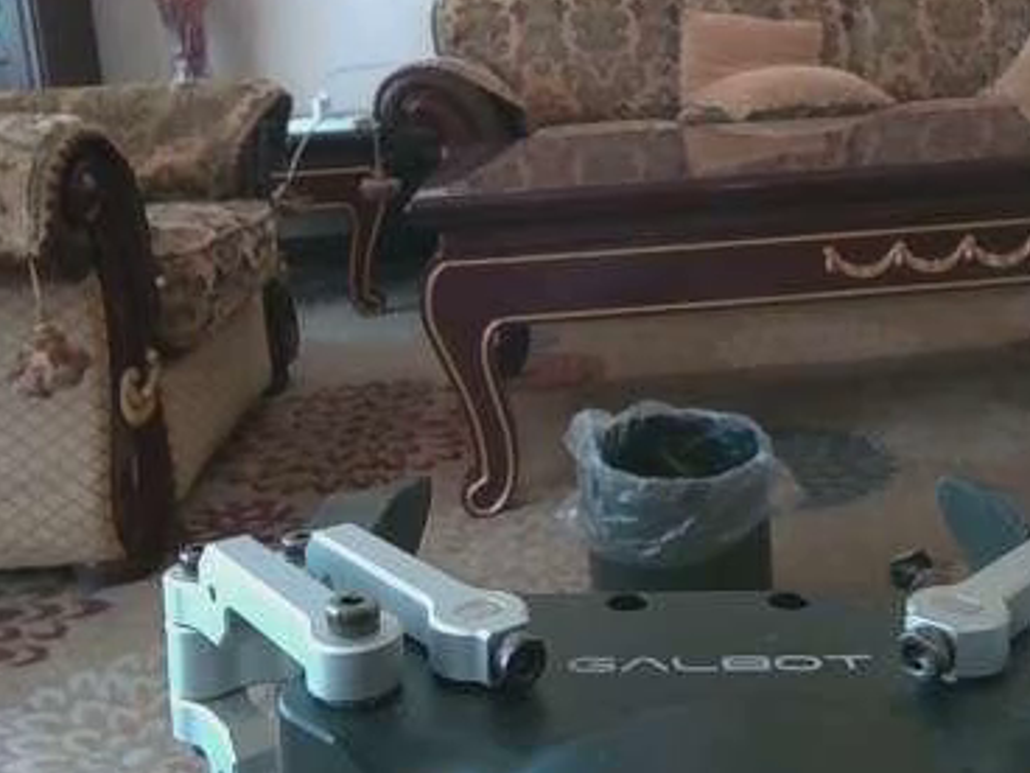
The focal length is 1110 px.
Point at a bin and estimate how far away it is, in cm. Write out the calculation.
Pixel: (678, 497)
Edge pixels: (580, 495), (773, 495)
Size in pixels = 773 - 580 = 193 px
Physical size ~ 21.1 cm
Distance = focal length * physical size / size in pixels = 1110 * 21.1 / 193 = 121.4 cm
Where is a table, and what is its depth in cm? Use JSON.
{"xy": [930, 189], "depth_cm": 166.3}
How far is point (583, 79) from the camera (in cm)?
338.4
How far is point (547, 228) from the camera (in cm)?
164.6
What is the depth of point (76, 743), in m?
1.208
